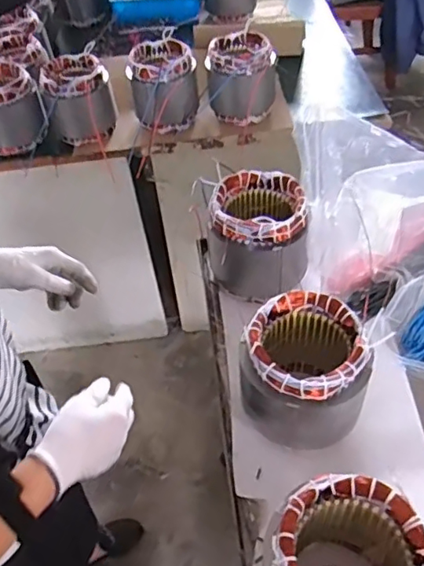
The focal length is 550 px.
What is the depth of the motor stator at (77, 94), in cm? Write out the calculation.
Edges: (68, 54), (87, 143)
Real span ≈ 21.6 cm
Span in pixels = sqrt((87 - 68)^2 + (143 - 54)^2) = 91 px
Distance from the camera = focal length * real span / span in pixels = 550 * 21.6 / 91 = 130.5 cm
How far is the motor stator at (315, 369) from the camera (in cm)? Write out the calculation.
Edges: (306, 291), (306, 449)
Real span ≈ 19.4 cm
Span in pixels = 449 - 291 = 158 px
Distance from the camera = focal length * real span / span in pixels = 550 * 19.4 / 158 = 67.5 cm
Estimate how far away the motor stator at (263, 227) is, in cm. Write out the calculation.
Edges: (257, 170), (257, 301)
Real span ≈ 20.4 cm
Span in pixels = 301 - 170 = 131 px
Distance from the camera = focal length * real span / span in pixels = 550 * 20.4 / 131 = 85.6 cm
